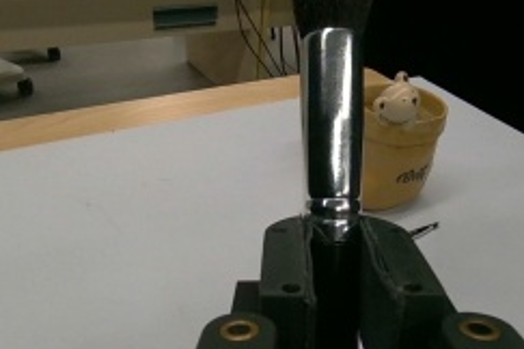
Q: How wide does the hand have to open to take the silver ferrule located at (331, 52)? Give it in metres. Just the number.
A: 0.011
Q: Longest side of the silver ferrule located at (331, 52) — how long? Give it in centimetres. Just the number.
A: 3.9
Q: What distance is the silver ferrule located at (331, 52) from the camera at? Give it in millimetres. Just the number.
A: 87
